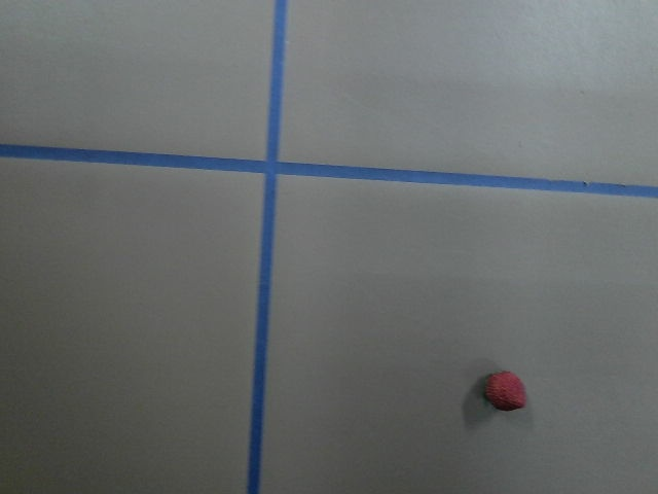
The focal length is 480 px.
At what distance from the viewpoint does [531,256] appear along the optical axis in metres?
0.402

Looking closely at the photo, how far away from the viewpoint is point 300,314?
38.5 centimetres

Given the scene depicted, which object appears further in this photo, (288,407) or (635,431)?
(635,431)

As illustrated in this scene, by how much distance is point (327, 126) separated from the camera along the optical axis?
1.264ft

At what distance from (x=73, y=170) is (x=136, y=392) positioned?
179 millimetres

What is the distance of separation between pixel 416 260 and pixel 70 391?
0.292 m

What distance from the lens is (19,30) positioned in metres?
0.364

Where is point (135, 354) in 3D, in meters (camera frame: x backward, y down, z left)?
(-0.374, 0.082, 0.152)

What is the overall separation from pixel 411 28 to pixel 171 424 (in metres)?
0.372

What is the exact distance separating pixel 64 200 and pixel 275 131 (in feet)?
0.562

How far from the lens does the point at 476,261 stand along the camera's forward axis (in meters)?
0.398

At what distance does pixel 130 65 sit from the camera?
1.219 ft

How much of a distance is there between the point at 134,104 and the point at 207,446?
274mm

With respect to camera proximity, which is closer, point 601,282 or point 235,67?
point 235,67

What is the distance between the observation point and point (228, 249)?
38.0 cm

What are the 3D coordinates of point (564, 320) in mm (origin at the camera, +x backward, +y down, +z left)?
(-405, 60, -199)

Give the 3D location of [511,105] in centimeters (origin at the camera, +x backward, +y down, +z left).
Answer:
(-39.9, -12.0, -15.2)

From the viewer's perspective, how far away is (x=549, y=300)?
40.3cm

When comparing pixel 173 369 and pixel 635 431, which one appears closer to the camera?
pixel 173 369

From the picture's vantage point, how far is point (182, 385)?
37.7 cm

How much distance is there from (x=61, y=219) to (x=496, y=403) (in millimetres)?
368
